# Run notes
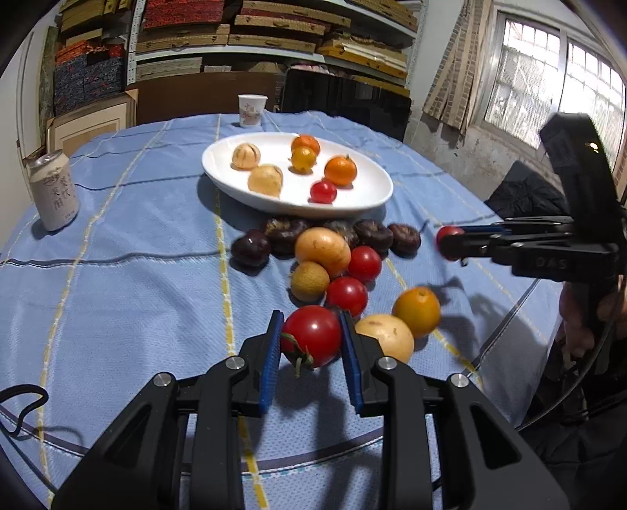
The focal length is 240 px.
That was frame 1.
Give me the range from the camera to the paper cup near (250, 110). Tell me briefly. Approximately 49.5 centimeters.
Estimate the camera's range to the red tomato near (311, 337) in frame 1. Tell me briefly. Maybe 9.9 centimeters.
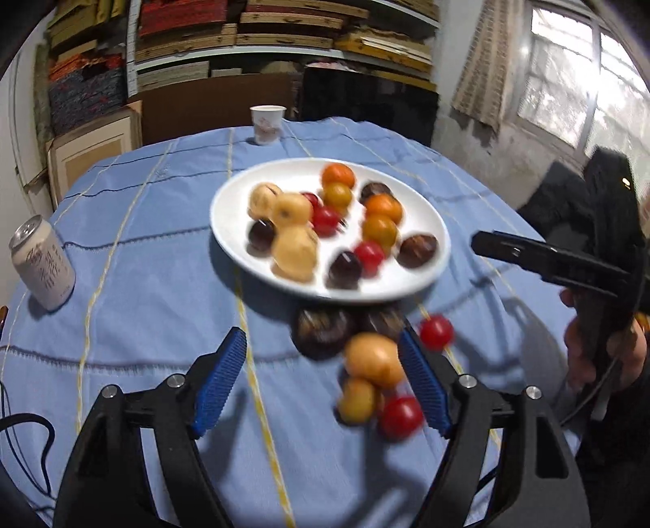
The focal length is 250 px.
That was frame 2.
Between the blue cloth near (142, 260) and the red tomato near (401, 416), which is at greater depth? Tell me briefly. Probably the blue cloth.
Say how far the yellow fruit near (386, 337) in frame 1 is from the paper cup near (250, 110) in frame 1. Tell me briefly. Just about 57.8 centimeters.
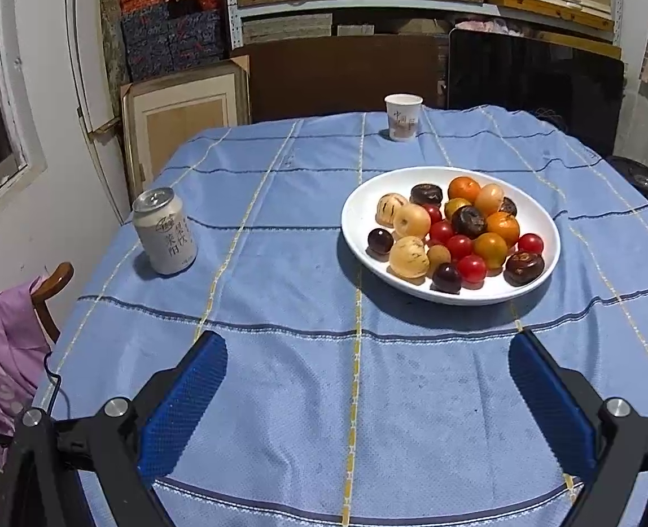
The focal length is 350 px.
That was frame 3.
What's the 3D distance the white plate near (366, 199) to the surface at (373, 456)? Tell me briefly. 30.7 centimeters
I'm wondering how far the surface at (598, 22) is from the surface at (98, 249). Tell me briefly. Looks like 263.1 centimeters.
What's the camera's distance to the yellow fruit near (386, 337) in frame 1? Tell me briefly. The yellow fruit near (386, 337) in frame 1 sits about 13.1 centimeters away.
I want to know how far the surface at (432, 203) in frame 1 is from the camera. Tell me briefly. 36.9 centimeters or so.
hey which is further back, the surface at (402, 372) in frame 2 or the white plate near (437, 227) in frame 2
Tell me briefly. The white plate near (437, 227) in frame 2, I'd say.
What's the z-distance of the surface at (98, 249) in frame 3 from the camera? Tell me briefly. Close to 135.8 centimeters.
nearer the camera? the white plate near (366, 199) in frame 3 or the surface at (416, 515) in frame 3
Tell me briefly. The nearer one is the surface at (416, 515) in frame 3.
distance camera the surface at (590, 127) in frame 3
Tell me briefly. The camera is 128.2 centimeters from the surface at (590, 127) in frame 3.
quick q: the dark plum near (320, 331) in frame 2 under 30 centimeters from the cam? yes
